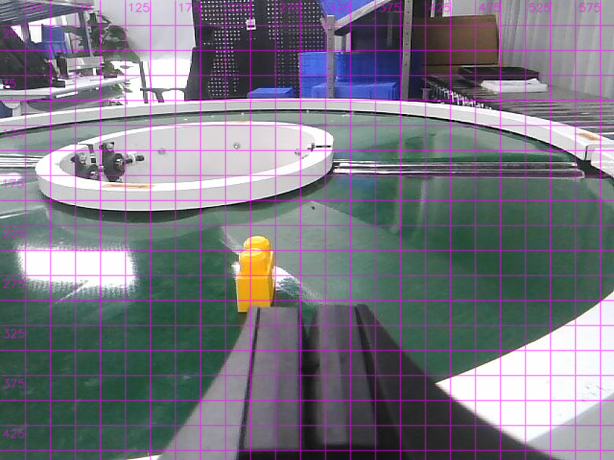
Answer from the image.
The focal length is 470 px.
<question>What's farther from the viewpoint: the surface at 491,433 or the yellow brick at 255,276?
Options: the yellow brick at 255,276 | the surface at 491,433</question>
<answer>the yellow brick at 255,276</answer>
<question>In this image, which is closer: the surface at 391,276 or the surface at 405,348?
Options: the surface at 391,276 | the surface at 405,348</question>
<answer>the surface at 405,348</answer>
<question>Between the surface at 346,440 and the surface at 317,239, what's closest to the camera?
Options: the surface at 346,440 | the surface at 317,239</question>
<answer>the surface at 346,440</answer>
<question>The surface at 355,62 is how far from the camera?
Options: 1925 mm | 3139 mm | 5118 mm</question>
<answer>3139 mm</answer>
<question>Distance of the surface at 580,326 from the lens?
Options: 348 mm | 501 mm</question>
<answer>348 mm</answer>
